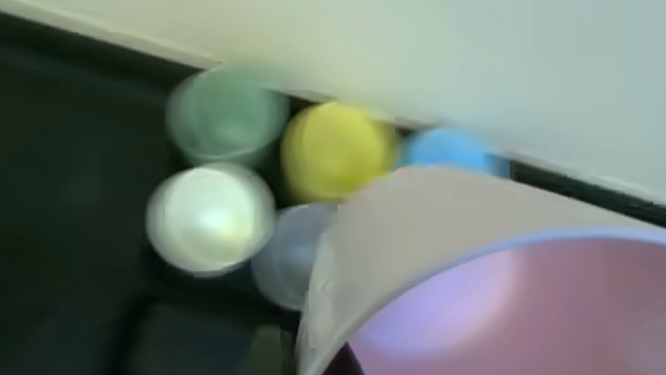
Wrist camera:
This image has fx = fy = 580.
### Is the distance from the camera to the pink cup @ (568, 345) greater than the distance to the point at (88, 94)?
no

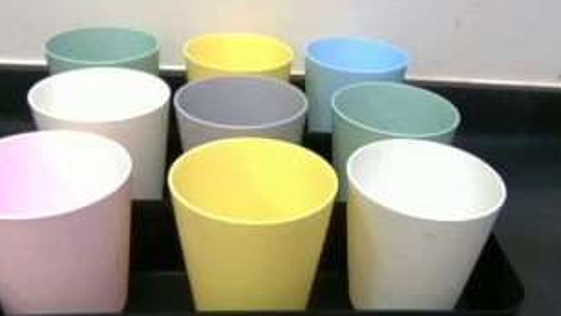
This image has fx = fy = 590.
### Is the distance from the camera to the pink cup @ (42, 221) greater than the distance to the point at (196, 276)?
no

